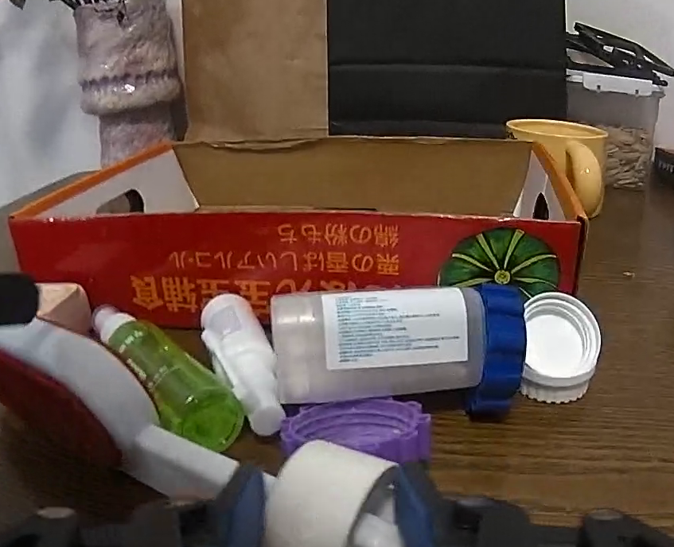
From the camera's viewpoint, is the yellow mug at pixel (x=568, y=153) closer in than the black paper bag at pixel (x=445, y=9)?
Yes

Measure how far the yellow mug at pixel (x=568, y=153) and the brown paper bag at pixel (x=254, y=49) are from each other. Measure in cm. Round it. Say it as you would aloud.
Forty centimetres

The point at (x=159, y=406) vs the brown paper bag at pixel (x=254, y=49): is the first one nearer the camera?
Yes

